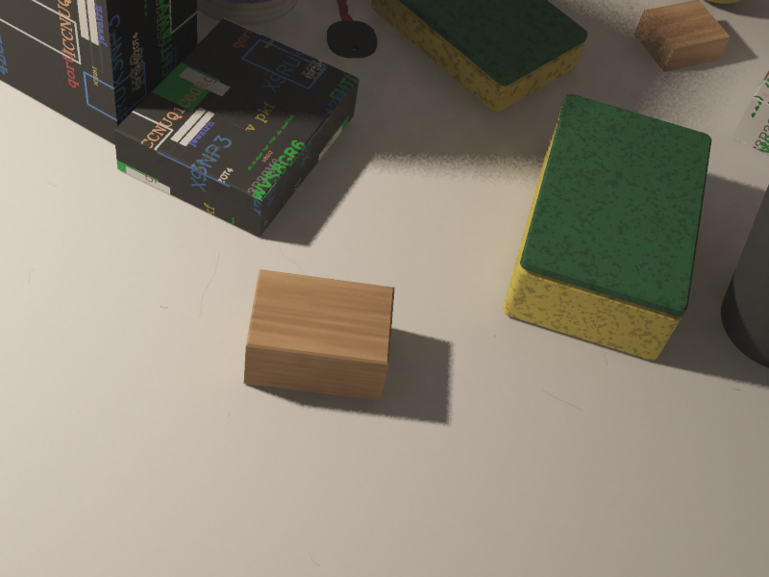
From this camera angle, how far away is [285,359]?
43.2cm

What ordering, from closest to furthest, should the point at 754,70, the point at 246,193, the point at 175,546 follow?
the point at 175,546, the point at 246,193, the point at 754,70

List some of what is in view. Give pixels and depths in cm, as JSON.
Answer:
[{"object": "sponge", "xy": [612, 228], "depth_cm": 47.3}, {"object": "key", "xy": [351, 36], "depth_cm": 58.1}]

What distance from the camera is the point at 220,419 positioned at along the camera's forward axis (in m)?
0.44

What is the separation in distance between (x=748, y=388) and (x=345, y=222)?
194 millimetres

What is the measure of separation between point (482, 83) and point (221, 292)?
0.592ft

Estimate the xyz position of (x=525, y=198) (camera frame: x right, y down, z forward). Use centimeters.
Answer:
(6.8, -4.4, 53.2)

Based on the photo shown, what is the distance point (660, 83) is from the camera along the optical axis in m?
0.59

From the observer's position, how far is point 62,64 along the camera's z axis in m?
0.49

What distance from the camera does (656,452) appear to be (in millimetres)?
456

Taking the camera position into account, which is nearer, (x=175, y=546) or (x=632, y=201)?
(x=175, y=546)

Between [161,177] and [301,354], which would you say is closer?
[301,354]

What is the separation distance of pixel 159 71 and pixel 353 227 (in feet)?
0.38

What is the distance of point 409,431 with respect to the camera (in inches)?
17.59

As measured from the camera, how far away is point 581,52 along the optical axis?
583 mm

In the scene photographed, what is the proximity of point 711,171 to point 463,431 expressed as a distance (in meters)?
0.21

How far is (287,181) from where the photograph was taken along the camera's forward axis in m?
0.50

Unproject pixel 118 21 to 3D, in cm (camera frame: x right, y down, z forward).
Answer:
(-11.2, -11.3, 46.3)
